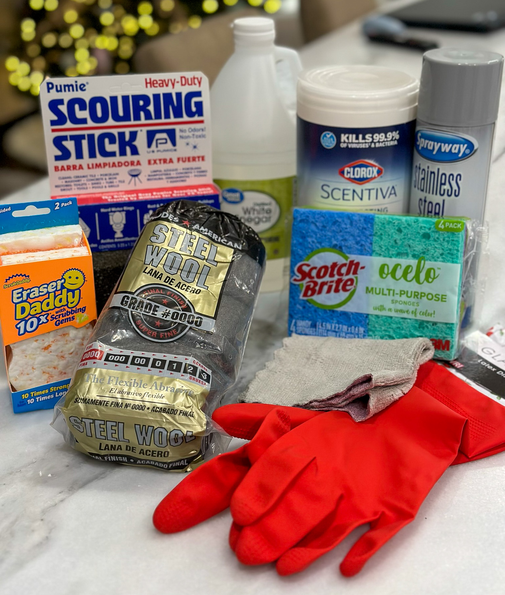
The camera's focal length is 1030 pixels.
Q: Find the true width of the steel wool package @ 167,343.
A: About 10.9 centimeters
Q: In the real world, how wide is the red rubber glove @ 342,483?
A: About 9.9 centimeters
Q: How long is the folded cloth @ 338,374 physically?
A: About 15.2 centimeters
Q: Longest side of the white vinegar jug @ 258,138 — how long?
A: About 23.7 centimeters
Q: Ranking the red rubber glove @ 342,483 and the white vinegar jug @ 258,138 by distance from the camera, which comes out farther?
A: The white vinegar jug
